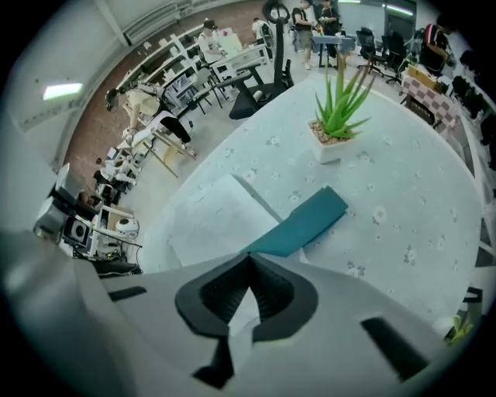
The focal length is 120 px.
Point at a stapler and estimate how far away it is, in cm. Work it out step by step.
Pixel: (301, 224)
Opposite edges: (286, 217), (306, 243)
Size in pixels = √((306 - 286)² + (243 - 217)²) = 33 px
Real size ≈ 2.8 cm
Depth = focal length × real size / size in pixels = 120 × 2.8 / 33 = 10.2 cm
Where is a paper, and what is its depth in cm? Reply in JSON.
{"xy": [217, 220], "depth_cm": 18.1}
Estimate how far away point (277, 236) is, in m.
0.09
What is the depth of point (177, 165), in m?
1.76
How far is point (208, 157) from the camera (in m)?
0.25
